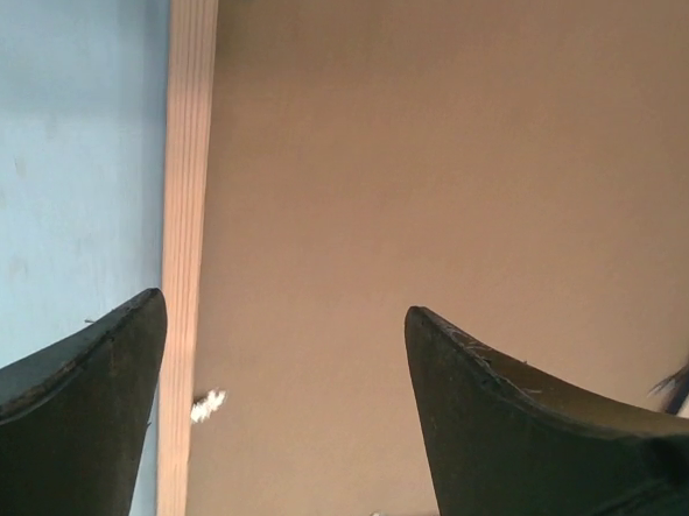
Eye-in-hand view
Q1. Distance of the spot at pixel 287,481 from the lens?
A1. 286 mm.

Q2. Distance of the spot at pixel 649,496 from camera < 30 mm? True or false?
A2. False.

Q3. nearer the camera? the spot at pixel 160,292 or the spot at pixel 339,475
A3. The spot at pixel 160,292.

Q4. How far is the spot at pixel 417,493 from me, looking through this camera?
A4. 328 mm.

Q5. Please tell me whether the spot at pixel 410,403 or the spot at pixel 69,224 is farther from the camera.
A5. The spot at pixel 410,403.

